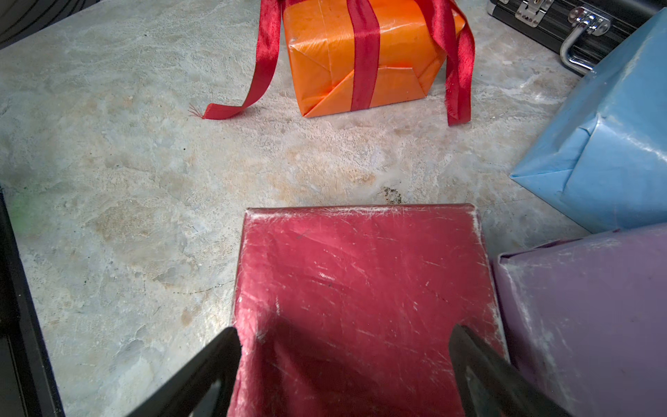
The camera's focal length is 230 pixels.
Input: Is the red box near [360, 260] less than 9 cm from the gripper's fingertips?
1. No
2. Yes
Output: 2
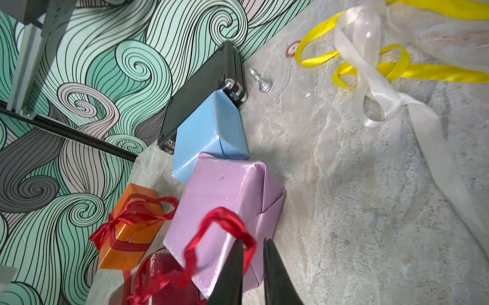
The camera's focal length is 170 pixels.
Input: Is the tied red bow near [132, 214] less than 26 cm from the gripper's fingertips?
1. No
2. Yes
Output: 1
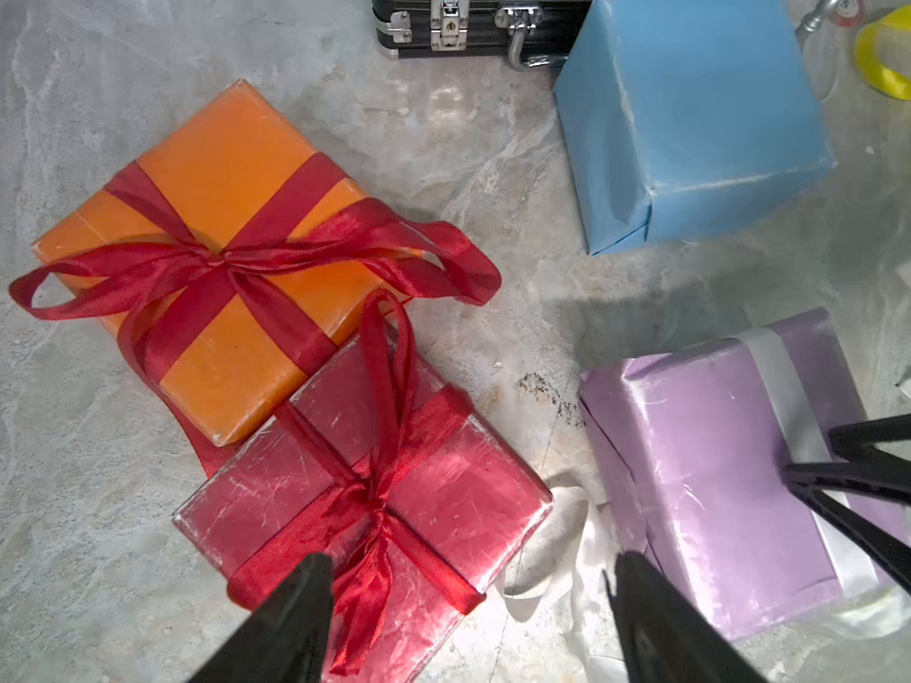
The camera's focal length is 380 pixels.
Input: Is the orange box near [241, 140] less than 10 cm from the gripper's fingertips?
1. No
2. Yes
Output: 1
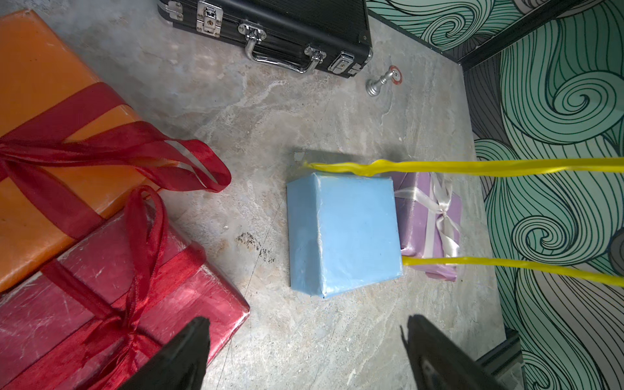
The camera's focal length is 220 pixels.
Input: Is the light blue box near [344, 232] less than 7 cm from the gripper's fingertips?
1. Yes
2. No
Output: 2
